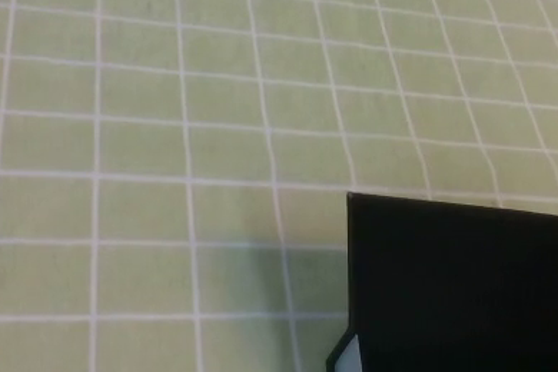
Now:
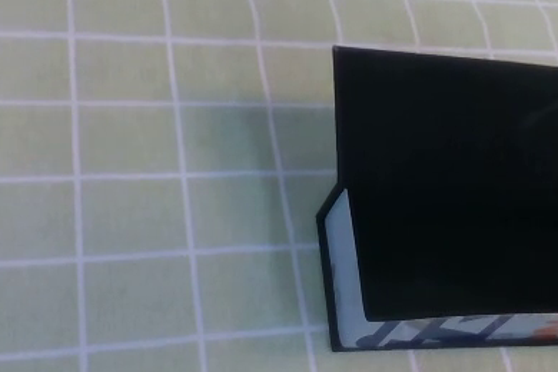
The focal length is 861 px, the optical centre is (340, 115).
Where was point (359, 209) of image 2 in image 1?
[370, 356]
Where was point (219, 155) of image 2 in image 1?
[233, 296]
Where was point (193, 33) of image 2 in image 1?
[213, 174]
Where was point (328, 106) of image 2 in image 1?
[340, 249]
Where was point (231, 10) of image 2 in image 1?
[249, 153]
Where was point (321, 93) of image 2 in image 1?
[333, 235]
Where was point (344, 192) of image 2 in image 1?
[354, 338]
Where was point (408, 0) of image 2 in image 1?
[419, 145]
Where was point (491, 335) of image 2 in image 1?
out of view
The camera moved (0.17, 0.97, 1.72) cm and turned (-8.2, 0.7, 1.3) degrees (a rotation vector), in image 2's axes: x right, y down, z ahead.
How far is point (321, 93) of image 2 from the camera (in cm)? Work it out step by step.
Same point in image 1: (333, 235)
Lens distortion: small
With the camera's turn undone = (333, 235) rotated by (8.2, -0.7, -1.3) degrees = (324, 111)
Disparity in y = 111 - 93 = 18 px
Pixels from centre = 111 - 115 = -4 px
Depth = (focal length × move down - pixels from centre × move ahead) / disparity = (861 × 0.97 - (-4) × 1.72) / 18 = (835.17 - (-6.88)) / 18 = 842.05 / 18 = 46.8 cm
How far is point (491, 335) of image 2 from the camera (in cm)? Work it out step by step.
Same point in image 1: out of view, so can't triangulate
Estimated depth ≈ 40.4 cm
